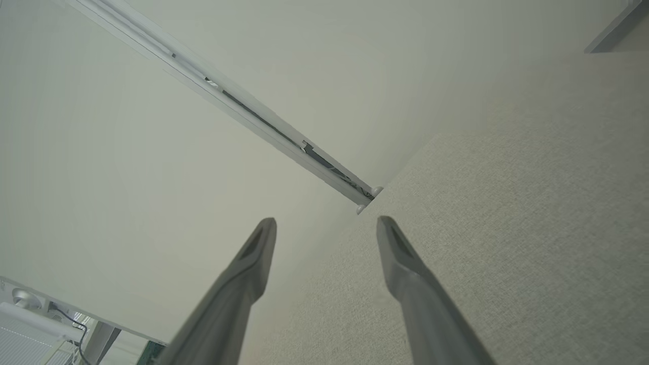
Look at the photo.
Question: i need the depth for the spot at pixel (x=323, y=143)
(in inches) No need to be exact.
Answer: 28 inches

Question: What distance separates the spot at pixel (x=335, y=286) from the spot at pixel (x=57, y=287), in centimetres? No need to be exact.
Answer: 112 centimetres

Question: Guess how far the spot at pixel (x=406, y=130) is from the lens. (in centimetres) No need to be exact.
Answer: 69 centimetres

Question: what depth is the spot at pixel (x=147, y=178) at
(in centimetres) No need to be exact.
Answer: 72 centimetres

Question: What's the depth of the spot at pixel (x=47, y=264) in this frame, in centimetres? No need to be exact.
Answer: 82 centimetres

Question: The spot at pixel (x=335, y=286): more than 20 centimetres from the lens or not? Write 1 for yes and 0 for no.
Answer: 1

